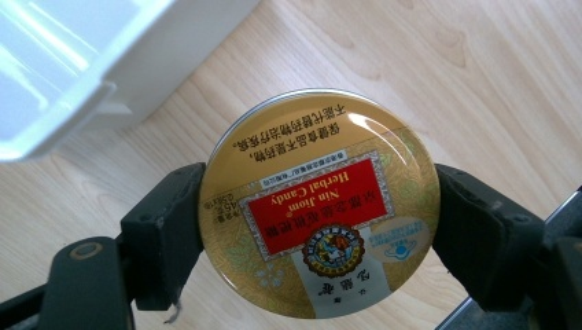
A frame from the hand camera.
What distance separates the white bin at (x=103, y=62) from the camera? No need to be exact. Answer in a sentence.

From where the picture was taken, the white bin at (x=103, y=62) is about 10 centimeters away.

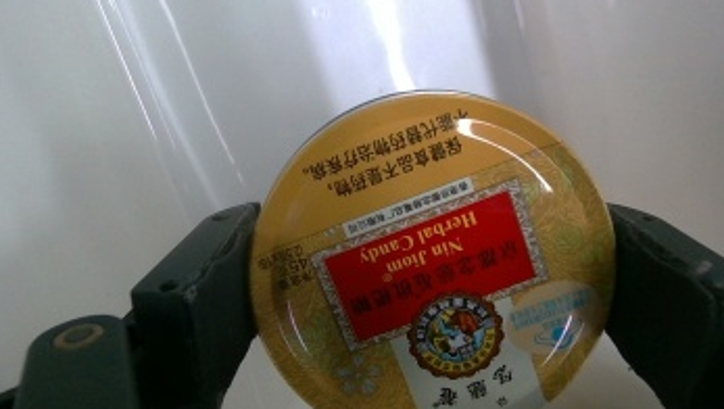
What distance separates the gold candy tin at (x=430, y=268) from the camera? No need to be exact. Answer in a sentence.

From where the picture was taken, the gold candy tin at (x=430, y=268) is about 7 centimeters away.

